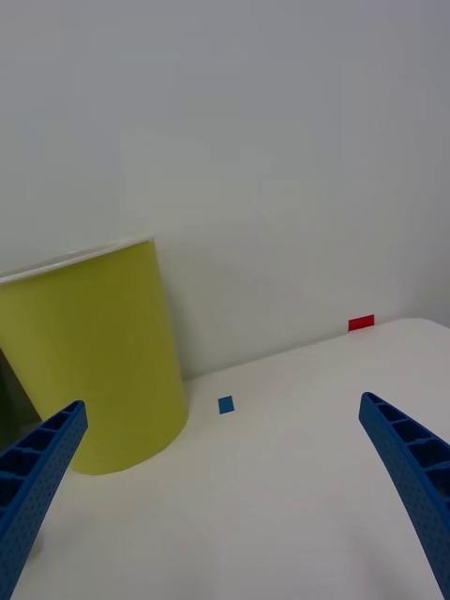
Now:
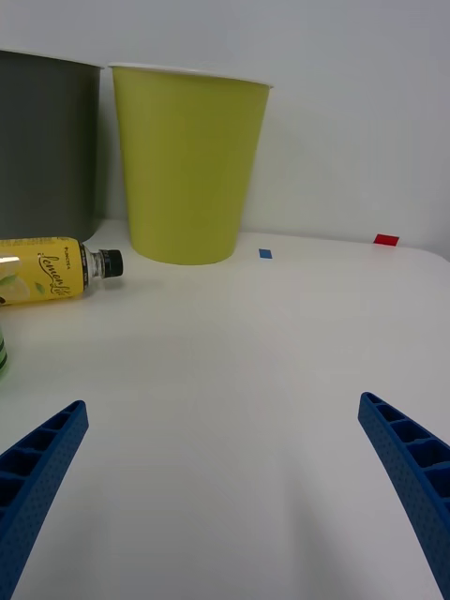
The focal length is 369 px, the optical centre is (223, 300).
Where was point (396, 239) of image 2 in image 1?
[371, 318]
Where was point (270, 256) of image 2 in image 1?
[231, 406]
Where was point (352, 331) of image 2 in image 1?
[352, 514]
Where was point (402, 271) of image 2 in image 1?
[391, 364]
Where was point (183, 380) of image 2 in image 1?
out of view
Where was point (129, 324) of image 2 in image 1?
out of view
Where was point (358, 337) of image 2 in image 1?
[363, 527]
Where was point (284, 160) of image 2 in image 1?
[213, 288]
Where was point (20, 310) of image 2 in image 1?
out of view
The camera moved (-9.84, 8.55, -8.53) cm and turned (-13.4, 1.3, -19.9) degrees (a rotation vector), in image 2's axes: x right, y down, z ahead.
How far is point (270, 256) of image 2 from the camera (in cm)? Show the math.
Match in image 1: (231, 406)
Lens distortion: small
Without the rotation = (231, 406) rotated by (13.4, -1.3, 19.9) degrees = (202, 314)
Shift in x = 202 - 270 = -68 px
Pixels from centre = 202 - 223 = -21 px
Depth = (focal length · move right - pixels from centre · move ahead) / shift = (369 · (-9.84) - (-21) · (-8.53)) / (-68) = (-3630.96 - 179.13) / (-68) = -3810.09 / (-68) = 56.0 cm
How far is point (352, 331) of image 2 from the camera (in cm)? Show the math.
Match in image 1: (352, 514)
Lens distortion: small
Without the rotation = (352, 514) rotated by (13.4, -1.3, 19.9) degrees = (272, 437)
Shift in y = 437 - 331 = 106 px
Pixels from centre = 437 - 300 = 137 px
Depth = (focal length · move down - pixels from centre · move ahead) / shift = (369 · 8.55 - 137 · (-8.53)) / 106 = (3154.95 - (-1168.61)) / 106 = 4323.56 / 106 = 40.8 cm
